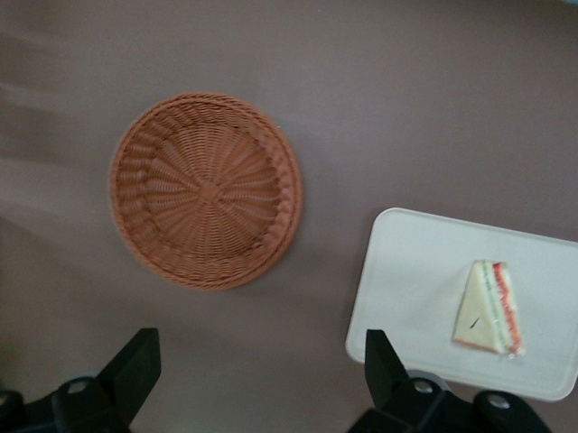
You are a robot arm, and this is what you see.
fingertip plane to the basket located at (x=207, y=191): 404 mm.
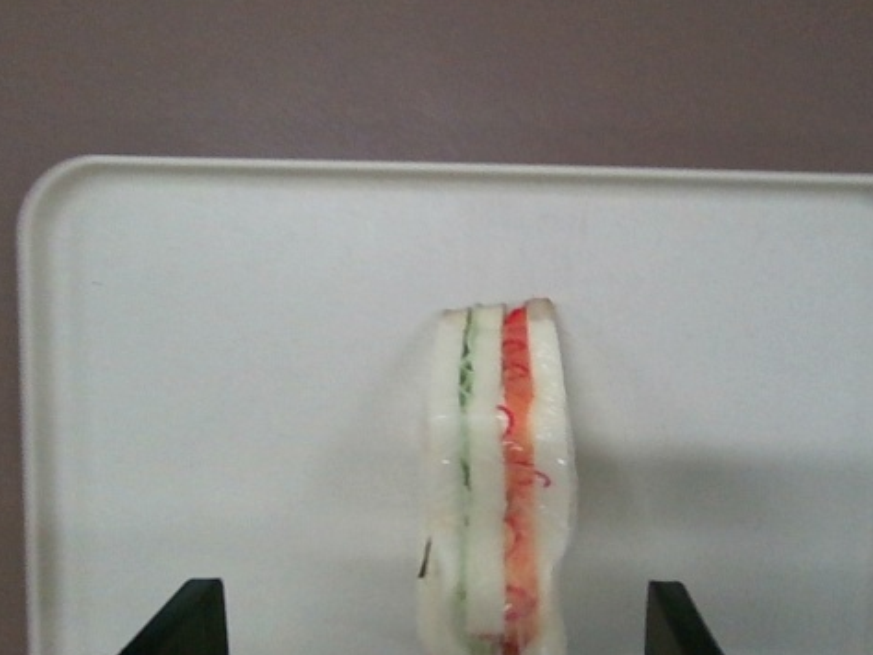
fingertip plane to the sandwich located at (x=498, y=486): 69 mm.
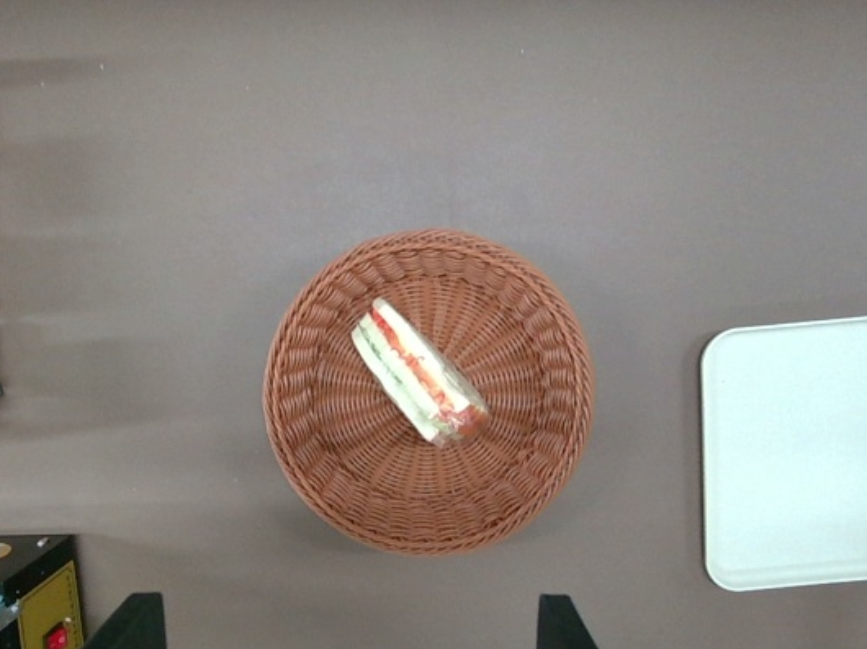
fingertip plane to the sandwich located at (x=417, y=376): 361 mm.
